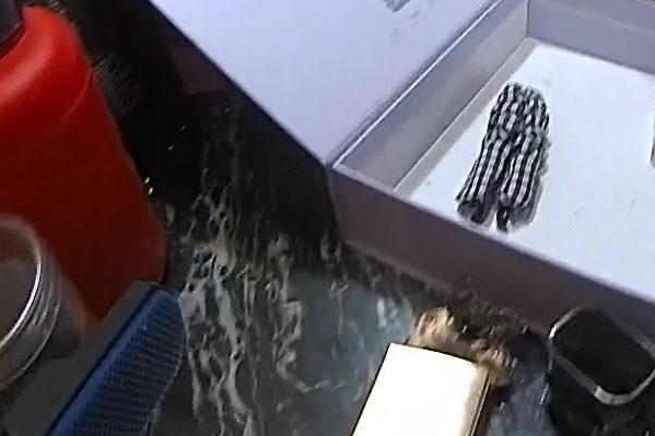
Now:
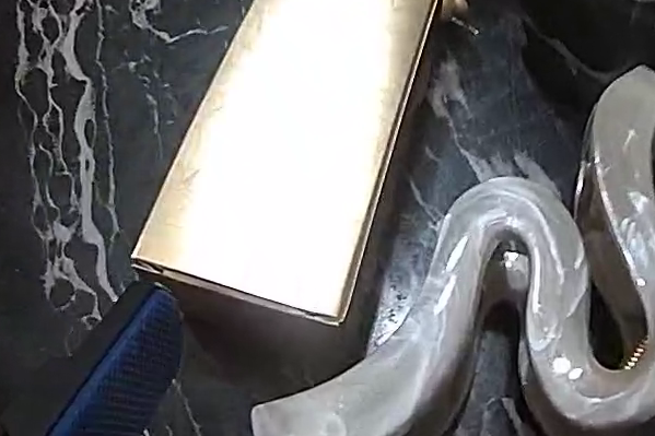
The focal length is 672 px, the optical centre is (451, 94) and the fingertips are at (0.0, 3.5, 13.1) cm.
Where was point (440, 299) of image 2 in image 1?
out of view
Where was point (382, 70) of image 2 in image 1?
out of view
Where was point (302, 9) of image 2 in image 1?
[397, 410]
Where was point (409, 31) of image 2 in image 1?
[463, 429]
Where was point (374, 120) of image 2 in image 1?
out of view
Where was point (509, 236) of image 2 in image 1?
out of view
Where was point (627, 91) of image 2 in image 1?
out of view
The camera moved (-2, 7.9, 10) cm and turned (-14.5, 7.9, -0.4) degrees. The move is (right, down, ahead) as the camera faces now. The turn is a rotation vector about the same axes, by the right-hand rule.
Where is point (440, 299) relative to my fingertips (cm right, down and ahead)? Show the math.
Same point in image 1: out of view, so can't triangulate
Depth ≈ 12.1 cm
Right of the camera = (x - centre x) * depth / focal length = (440 - 451) * 12.1 / 672 = -0.2 cm
Down from the camera = (y - centre y) * depth / focal length = (299 - 94) * 12.1 / 672 = 3.7 cm
From the fingertips = (right, down, depth) - fingertips = (-0.2, 3.7, 12.1) - (0.0, 3.5, 13.1) = (-0.2, 0.2, -1.0) cm
Is that point where the fingertips would close? yes
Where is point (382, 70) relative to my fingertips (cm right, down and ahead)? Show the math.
Same point in image 1: out of view, so can't triangulate
Depth ≈ 15.1 cm
Right of the camera = (x - centre x) * depth / focal length = (382 - 451) * 15.1 / 672 = -1.6 cm
Down from the camera = (y - centre y) * depth / focal length = (70 - 94) * 15.1 / 672 = -0.5 cm
From the fingertips = (right, down, depth) - fingertips = (-1.6, -0.5, 15.1) - (0.0, 3.5, 13.1) = (-1.6, -4.0, 2.0) cm
Is that point where the fingertips would close? no
